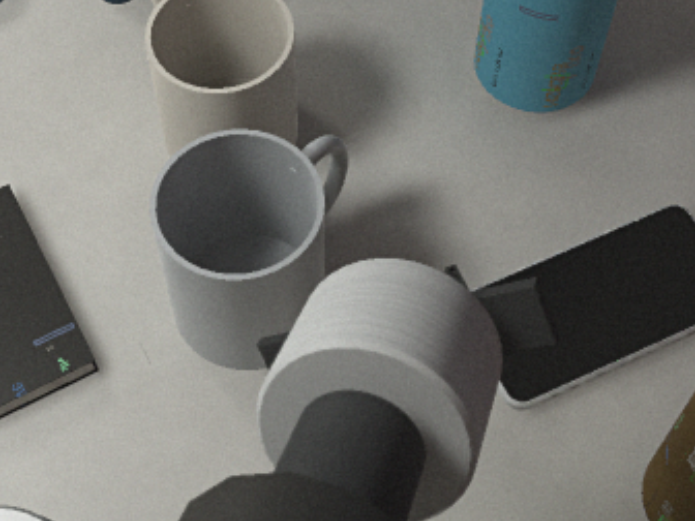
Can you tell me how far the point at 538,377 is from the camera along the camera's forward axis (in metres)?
0.669

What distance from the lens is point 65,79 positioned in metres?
0.766

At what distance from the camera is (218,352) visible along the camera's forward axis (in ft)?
2.171

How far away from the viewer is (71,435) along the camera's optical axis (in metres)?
0.658

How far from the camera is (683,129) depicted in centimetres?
75.4

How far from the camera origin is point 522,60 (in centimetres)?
71.2

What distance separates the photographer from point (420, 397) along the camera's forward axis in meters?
0.390

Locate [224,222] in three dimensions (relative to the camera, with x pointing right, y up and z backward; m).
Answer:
(-0.068, 0.021, -0.695)

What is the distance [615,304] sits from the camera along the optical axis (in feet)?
2.261

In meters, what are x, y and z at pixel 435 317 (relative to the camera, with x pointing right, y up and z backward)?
(0.028, -0.018, -0.407)

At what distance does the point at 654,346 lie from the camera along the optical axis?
2.227ft
